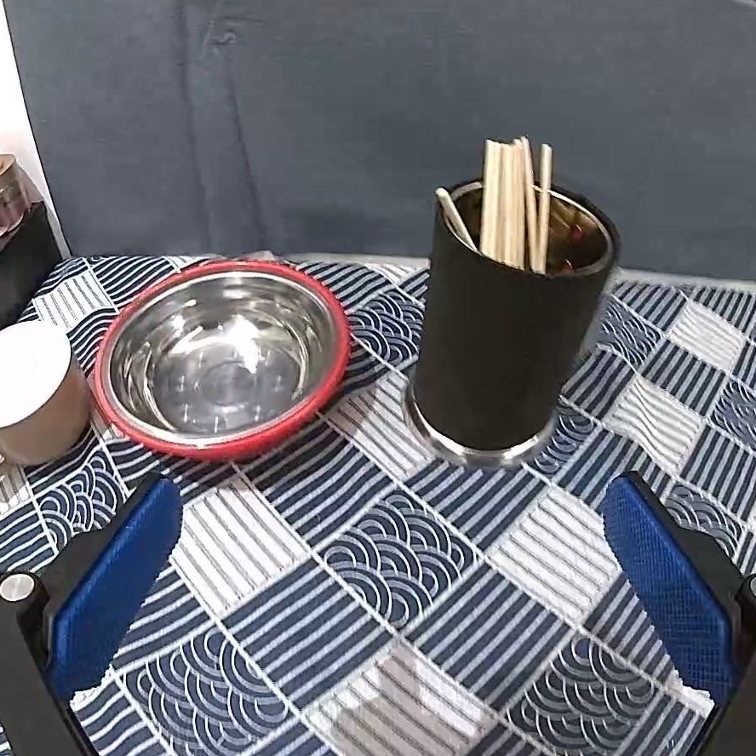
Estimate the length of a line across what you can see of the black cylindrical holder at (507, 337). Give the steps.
Actual size ≈ 9.9 cm
Opposite edges: (425, 312), (584, 337)
Size in pixels = √((584 - 425)² + (337 - 312)²) = 161 px
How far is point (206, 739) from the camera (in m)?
0.209
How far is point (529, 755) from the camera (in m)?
0.211
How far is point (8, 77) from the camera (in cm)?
36.4
